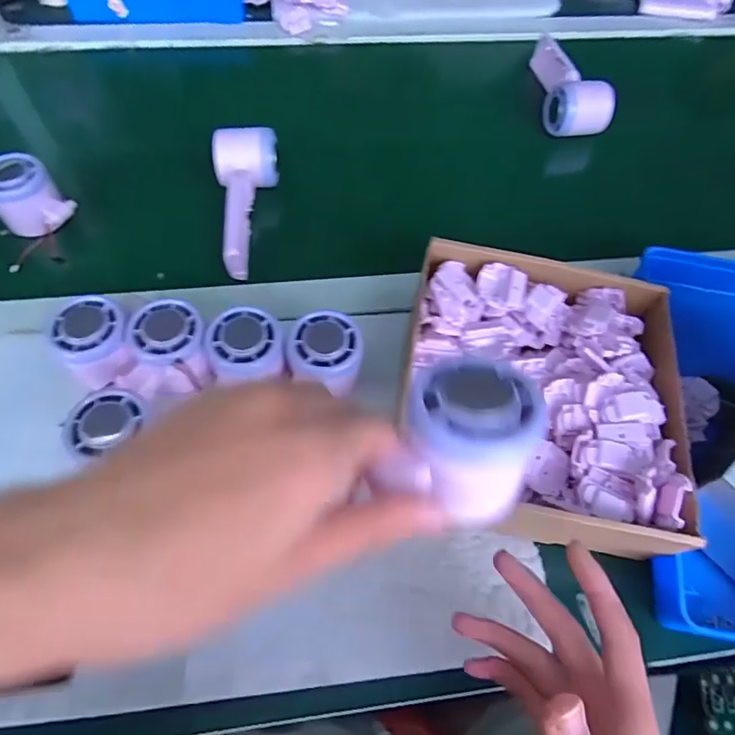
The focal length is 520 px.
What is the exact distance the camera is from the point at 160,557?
0.489 ft

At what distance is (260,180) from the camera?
520 mm

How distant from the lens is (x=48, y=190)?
478 millimetres

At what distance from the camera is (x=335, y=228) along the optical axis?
154.0cm

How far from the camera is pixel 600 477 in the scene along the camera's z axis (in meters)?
0.347

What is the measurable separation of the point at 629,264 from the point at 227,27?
583 mm

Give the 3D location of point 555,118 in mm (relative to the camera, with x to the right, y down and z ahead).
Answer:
(215, -284, 598)

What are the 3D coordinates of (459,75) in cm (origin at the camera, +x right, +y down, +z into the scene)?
(21.7, -68.7, 122.9)

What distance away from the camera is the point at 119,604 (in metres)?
0.145

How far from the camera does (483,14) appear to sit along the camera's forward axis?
0.757 meters

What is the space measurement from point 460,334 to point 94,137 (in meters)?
0.691

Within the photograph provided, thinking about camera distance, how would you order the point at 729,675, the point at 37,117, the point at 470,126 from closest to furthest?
1. the point at 729,675
2. the point at 37,117
3. the point at 470,126

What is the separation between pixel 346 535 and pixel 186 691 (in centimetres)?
22.7

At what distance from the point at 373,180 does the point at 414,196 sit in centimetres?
12.3

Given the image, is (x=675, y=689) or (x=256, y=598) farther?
(x=675, y=689)

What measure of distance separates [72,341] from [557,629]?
362 millimetres

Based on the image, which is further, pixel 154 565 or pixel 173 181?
pixel 173 181

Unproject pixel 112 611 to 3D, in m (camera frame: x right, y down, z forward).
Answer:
(-0.071, 0.068, 0.145)

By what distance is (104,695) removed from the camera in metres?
0.313

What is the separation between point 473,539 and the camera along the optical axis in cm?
37.4

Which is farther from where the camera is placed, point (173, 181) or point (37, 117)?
point (173, 181)

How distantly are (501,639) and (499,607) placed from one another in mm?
68

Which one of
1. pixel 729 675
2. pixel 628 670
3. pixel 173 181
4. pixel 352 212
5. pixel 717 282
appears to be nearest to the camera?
pixel 628 670
